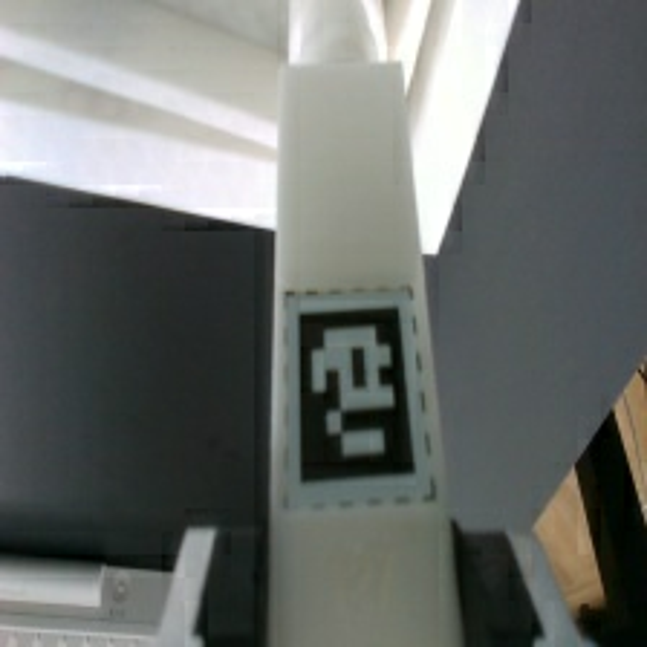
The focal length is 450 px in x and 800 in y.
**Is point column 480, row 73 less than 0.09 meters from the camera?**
No.

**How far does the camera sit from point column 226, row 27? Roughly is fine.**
0.17 meters.

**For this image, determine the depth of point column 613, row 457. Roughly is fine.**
0.84 meters.

